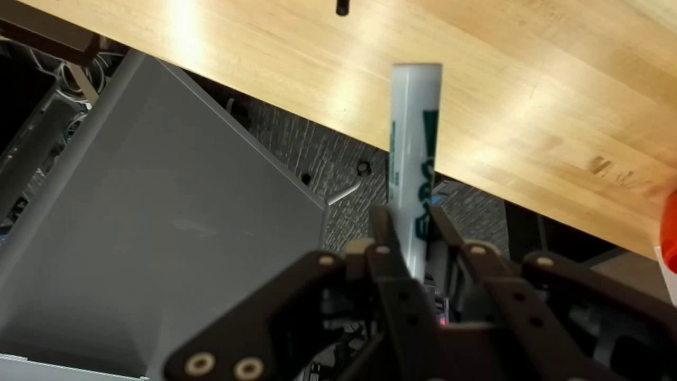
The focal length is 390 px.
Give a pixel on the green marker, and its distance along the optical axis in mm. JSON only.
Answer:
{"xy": [414, 127], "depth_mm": 142}

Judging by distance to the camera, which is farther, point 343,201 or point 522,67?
point 343,201

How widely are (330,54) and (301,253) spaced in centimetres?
140.1

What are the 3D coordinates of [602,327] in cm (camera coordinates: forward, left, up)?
(10.4, -7.0, -3.6)

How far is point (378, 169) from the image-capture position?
6.344 feet

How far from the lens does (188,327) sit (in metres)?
1.17

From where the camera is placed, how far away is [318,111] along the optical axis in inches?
17.63

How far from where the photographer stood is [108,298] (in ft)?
3.22

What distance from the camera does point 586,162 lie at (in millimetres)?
456

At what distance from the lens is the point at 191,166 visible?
4.090 ft

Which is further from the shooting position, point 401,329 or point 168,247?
point 168,247

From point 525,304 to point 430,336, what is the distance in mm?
29

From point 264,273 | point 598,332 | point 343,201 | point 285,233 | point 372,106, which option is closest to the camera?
point 598,332

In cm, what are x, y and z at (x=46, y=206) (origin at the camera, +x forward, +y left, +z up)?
(88.2, 66.3, -3.6)

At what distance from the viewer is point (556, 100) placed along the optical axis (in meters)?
0.39

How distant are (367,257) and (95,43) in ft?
4.84

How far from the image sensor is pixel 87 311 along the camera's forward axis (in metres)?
0.94

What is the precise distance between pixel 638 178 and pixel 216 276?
1144 mm
